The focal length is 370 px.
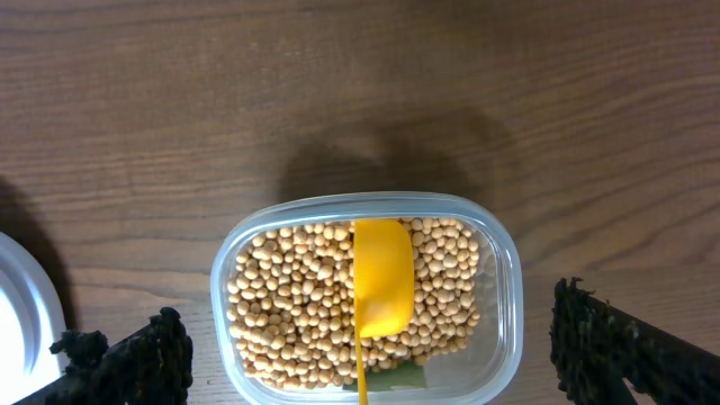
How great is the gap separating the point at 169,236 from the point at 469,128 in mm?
226

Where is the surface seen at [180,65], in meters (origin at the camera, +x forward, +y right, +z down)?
(0.246, -0.120, -0.091)

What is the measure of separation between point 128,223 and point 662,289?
386mm

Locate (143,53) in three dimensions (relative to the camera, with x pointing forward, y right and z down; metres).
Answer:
(0.246, -0.145, -0.100)

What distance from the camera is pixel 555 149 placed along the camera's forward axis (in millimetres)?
244

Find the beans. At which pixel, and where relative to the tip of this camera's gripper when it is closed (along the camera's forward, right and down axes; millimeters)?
(291, 304), offset (106, -36, 22)

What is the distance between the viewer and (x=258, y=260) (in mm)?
197

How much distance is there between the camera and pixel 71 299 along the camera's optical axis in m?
0.276

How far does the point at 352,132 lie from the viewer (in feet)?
0.814

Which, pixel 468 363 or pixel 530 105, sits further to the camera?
pixel 530 105

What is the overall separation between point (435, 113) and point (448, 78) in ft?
0.078

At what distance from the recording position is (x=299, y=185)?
25.5 cm

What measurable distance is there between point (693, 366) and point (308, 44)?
239 mm

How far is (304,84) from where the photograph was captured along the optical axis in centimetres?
24.5

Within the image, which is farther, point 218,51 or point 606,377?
point 218,51

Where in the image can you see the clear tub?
[502, 280]

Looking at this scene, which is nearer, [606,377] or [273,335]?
[606,377]

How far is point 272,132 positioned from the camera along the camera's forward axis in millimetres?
250

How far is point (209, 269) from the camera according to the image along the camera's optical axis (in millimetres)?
268
